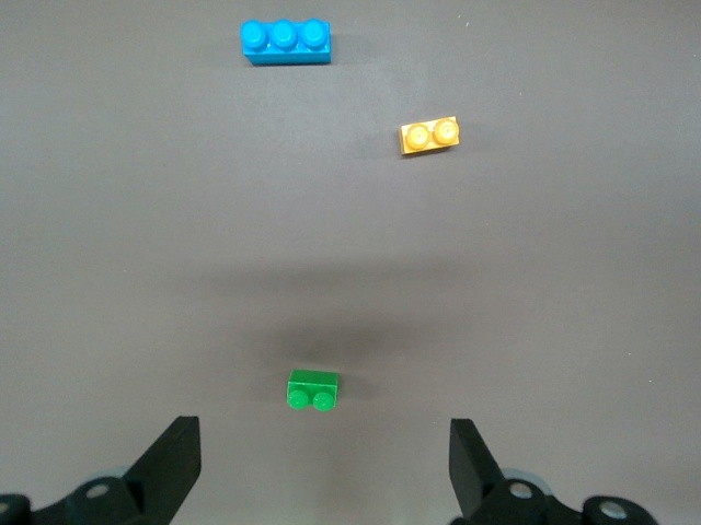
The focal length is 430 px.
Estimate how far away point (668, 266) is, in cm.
55.0
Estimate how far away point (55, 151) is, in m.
0.503
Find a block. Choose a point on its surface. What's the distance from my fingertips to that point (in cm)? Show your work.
Where the fingertips would meet: at (327, 427), depth ≈ 16.4 cm
Block: at (283, 41), depth ≈ 44.6 cm
Ahead = object depth - fingertip depth = 44.6 - 16.4 = 28.2 cm
Right of the fingertips ≈ -6.5 cm
Down from the fingertips ≈ -30.2 cm
Total distance = √(ahead² + right² + down²) = √(28.2² + (-6.5)² + (-30.2)²) = 41.8 cm
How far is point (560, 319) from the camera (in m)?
0.563
